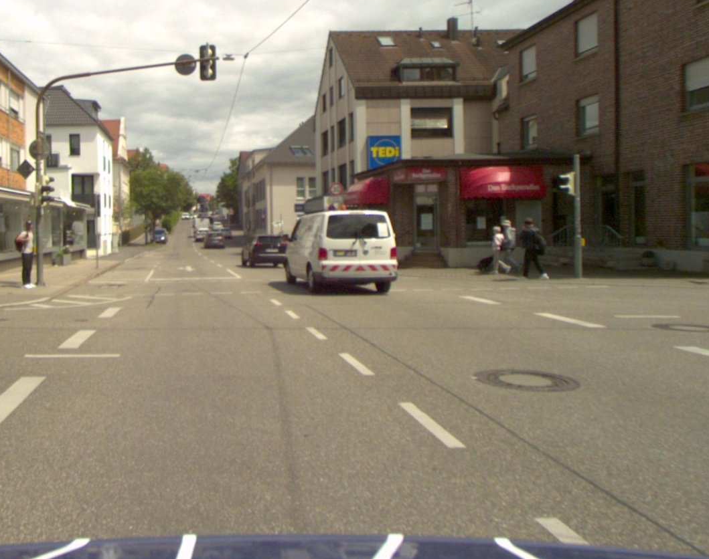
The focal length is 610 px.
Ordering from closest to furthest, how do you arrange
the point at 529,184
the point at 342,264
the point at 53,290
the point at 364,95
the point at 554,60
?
the point at 342,264
the point at 53,290
the point at 529,184
the point at 554,60
the point at 364,95

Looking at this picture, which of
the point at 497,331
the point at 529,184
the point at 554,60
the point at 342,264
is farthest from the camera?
the point at 554,60

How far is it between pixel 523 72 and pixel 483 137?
475 inches

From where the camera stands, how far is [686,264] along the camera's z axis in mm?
20981

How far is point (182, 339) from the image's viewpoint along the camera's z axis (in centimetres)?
853

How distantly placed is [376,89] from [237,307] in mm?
28492

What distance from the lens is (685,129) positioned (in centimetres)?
2067

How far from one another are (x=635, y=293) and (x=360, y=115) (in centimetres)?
2488

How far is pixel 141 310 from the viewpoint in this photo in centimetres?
1199

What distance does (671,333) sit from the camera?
10540 mm

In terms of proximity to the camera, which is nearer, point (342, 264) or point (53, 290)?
point (342, 264)

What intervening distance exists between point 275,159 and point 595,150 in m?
36.9

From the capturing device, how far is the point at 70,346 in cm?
790

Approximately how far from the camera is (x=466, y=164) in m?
23.5

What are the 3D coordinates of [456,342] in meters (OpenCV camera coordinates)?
(1.22, 0.84, 9.08)

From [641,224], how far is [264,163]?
4101 centimetres

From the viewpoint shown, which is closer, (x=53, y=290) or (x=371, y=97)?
(x=53, y=290)

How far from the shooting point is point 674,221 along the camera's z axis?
70.2 feet

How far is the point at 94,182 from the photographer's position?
42.3 m

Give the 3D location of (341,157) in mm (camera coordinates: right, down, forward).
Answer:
(-1392, -8484, 43102)

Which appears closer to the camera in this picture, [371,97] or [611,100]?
[611,100]

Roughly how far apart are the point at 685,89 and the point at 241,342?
17.5 m

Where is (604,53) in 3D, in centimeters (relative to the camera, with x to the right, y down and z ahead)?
(817, -795, 2375)
